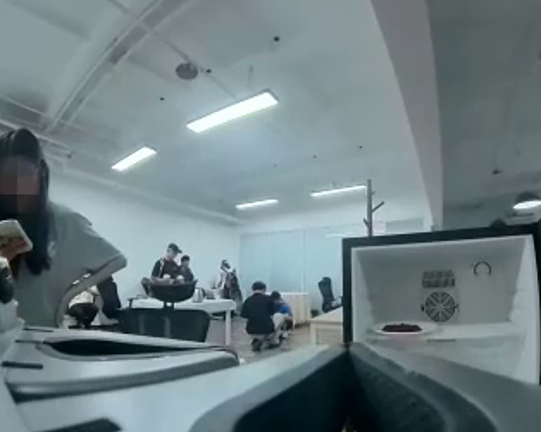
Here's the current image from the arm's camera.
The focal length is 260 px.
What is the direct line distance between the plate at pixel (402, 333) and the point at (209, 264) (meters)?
5.960
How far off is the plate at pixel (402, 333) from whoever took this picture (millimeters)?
483
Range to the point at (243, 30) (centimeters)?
243.4
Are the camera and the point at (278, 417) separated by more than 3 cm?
Yep.
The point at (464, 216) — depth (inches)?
173.6
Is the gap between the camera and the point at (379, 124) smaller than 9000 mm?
Yep.
